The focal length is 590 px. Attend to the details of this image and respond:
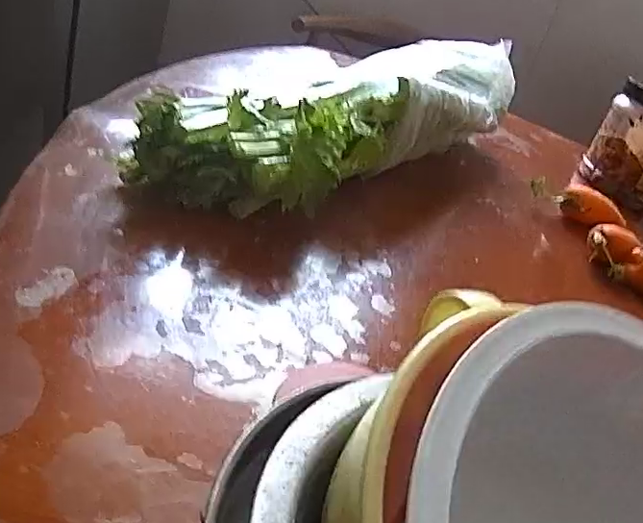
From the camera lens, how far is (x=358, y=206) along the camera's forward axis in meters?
0.384

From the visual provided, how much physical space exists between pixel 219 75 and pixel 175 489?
437 millimetres

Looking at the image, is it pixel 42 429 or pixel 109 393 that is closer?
pixel 42 429

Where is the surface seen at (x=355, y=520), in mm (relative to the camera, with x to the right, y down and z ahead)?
(6, 42, 90)

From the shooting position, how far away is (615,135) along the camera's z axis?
613 mm

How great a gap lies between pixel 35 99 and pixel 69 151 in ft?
1.699

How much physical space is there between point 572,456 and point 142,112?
0.269 m

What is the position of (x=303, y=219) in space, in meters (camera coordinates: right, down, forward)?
(-0.011, -0.025, 0.350)

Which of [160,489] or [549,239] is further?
[549,239]

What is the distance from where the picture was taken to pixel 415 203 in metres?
0.417

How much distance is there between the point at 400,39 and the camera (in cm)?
131.9

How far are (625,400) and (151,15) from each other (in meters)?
1.261

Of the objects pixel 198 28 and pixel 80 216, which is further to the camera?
pixel 198 28

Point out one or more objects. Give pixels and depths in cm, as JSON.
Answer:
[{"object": "white bowl", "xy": [595, 494], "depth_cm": 13.4}, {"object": "greens", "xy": [307, 138], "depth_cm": 31.1}]

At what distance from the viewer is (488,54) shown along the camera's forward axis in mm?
574

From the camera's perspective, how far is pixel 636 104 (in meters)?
0.587

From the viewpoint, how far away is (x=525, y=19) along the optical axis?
4.307 ft

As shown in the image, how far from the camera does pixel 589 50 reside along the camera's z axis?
1.336 meters
